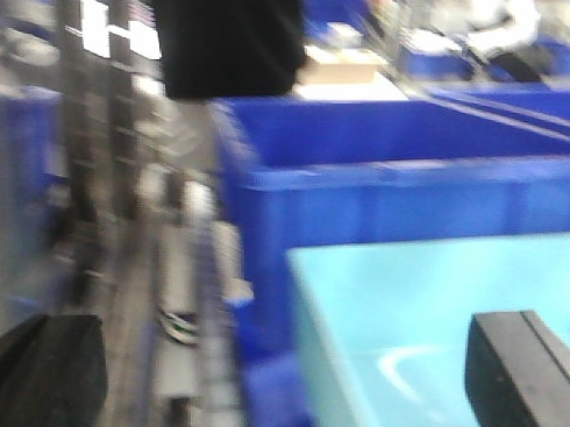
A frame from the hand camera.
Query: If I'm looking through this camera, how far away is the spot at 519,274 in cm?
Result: Roughly 53.0 centimeters.
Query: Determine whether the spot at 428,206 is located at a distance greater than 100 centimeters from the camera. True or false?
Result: False
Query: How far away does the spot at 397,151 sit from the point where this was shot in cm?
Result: About 87.8 centimeters from the camera.
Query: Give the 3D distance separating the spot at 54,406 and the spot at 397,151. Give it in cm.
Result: The distance is about 82.3 centimeters.
